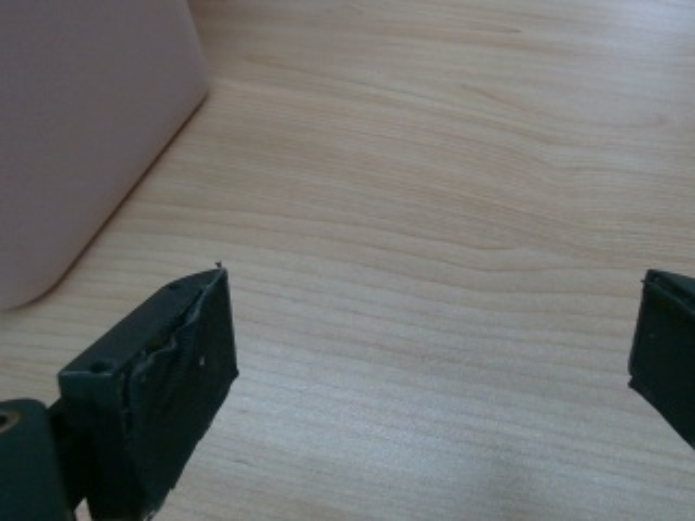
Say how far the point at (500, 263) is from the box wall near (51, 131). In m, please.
0.162 m

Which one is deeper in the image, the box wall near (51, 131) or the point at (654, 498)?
The box wall near (51, 131)

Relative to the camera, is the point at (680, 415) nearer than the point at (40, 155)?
Yes

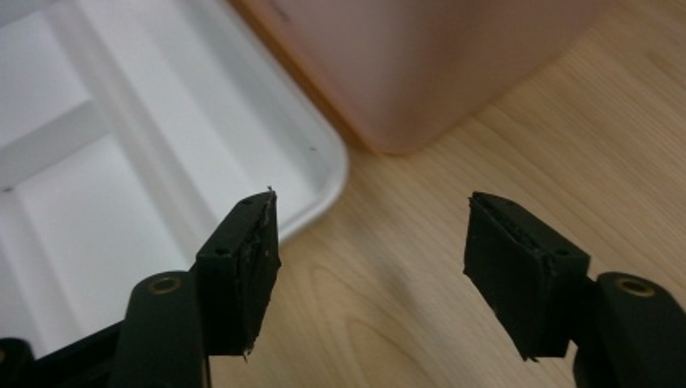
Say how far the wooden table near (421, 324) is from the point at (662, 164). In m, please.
0.148 m

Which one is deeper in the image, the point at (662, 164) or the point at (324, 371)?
The point at (662, 164)

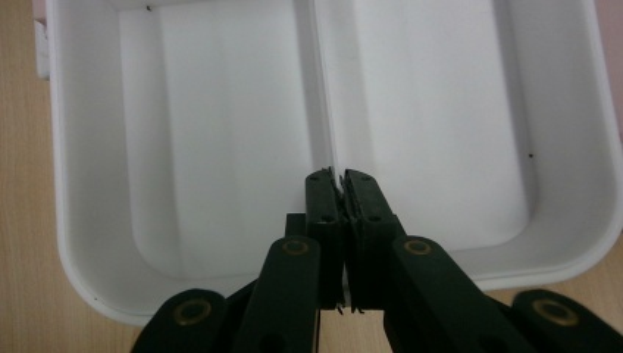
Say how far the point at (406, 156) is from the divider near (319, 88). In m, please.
0.069 m

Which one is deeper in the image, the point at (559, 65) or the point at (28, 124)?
The point at (28, 124)

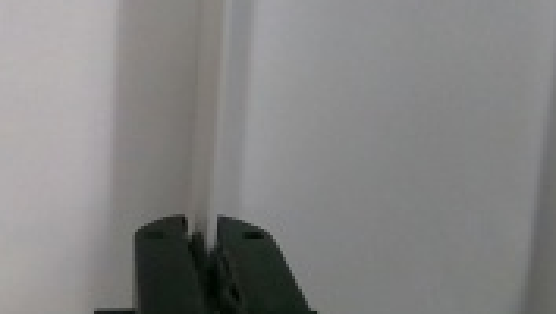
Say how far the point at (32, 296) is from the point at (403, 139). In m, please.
0.069 m

